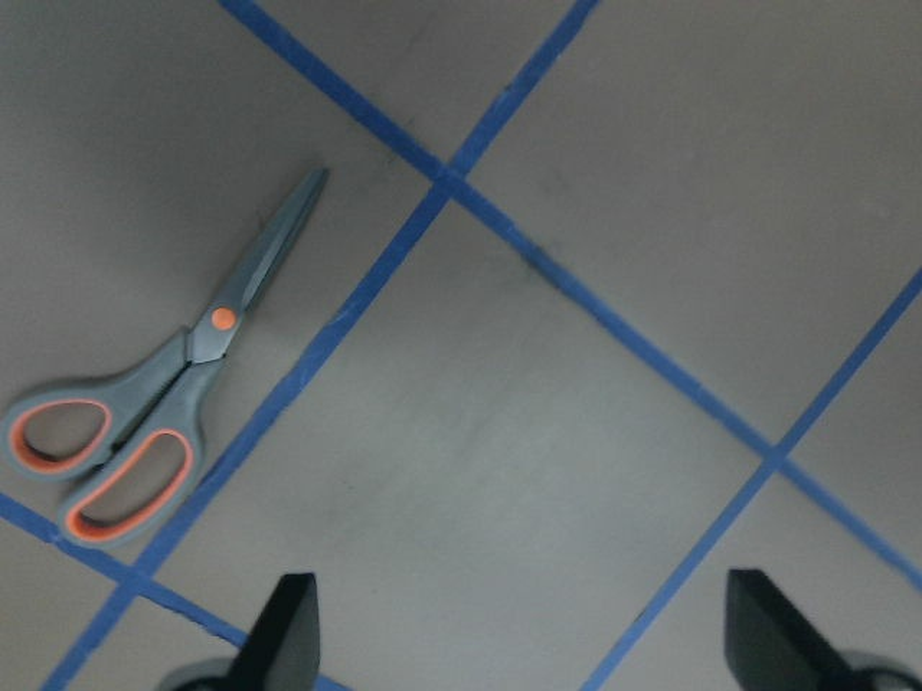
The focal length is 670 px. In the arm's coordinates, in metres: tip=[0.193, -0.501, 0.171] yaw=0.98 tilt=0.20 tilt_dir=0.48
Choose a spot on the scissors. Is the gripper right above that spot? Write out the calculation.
Scissors: at (149, 403)
Spot straight below the gripper: (429, 395)
Gap right in the picture ≈ -0.127 m
Gap up in the picture ≈ 0.006 m
Picture right, in the arm's axes = (cos(yaw), sin(yaw)) = (cos(0.98), sin(0.98)) = (0.557, 0.830)
Picture up, in the arm's axes = (-sin(yaw), cos(yaw)) = (-0.830, 0.557)
Move = gap right * picture right + gap up * picture up = -0.127 * (0.557, 0.830) + 0.006 * (-0.830, 0.557) = (-0.076, -0.102) m
Goal = tip + move = (0.193, -0.501) + (-0.076, -0.102) = (0.117, -0.603) m
Distance to move = sqrt((-0.076)^2 + (-0.102)^2) = 0.127 m
Lined up (within 0.02 m)? 0.127 >= 0.02, so no
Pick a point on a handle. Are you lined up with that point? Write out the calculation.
Handle: at (175, 418)
Spot straight below the gripper: (429, 395)
Gap right in the picture ≈ -0.116 m
Gap up in the picture ≈ -0.001 m
Picture right, in the arm's axes = (cos(yaw), sin(yaw)) = (cos(0.98), sin(0.98)) = (0.557, 0.830)
Picture up, in the arm's axes = (-sin(yaw), cos(yaw)) = (-0.830, 0.557)
Move = gap right * picture right + gap up * picture up = -0.116 * (0.557, 0.830) + (-0.001) * (-0.830, 0.557) = (-0.064, -0.097) m
Goal = tip + move = (0.193, -0.501) + (-0.064, -0.097) = (0.129, -0.598) m
Distance to move = sqrt((-0.064)^2 + (-0.097)^2) = 0.116 m
Lined up (within 0.02 m)? 0.116 >= 0.02, so no
